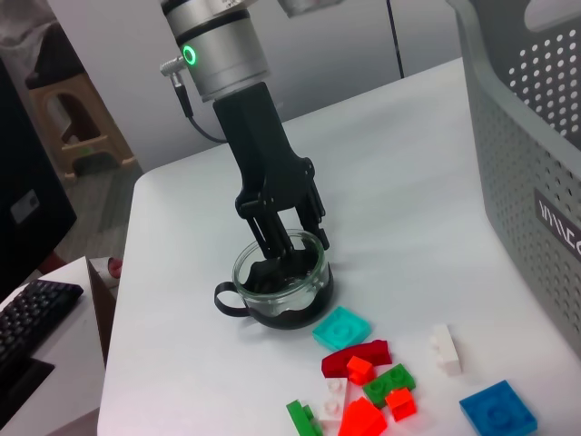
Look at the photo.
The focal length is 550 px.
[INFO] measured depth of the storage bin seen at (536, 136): 27.0 cm
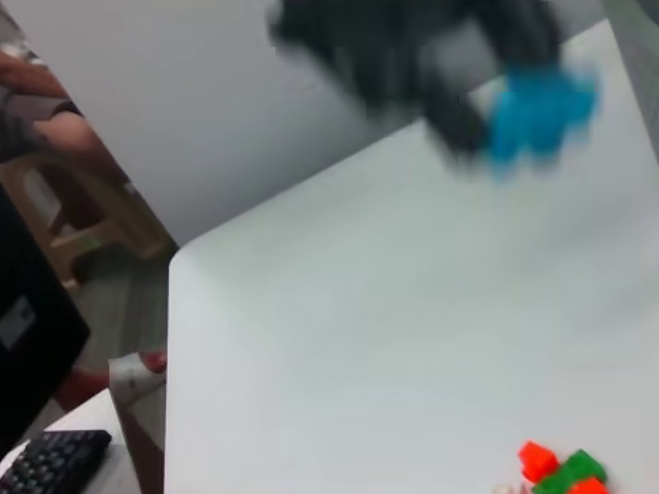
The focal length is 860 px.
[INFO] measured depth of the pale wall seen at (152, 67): 75.7 cm
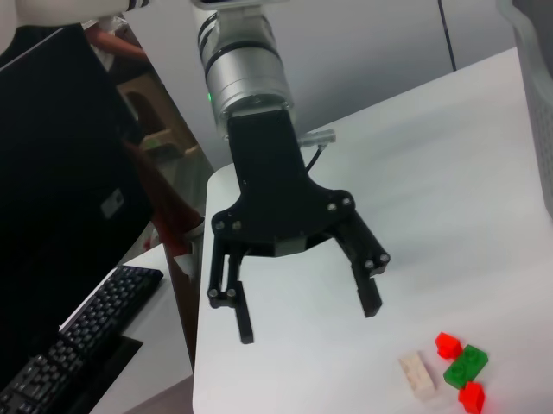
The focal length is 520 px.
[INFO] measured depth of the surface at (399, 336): 42.3 cm
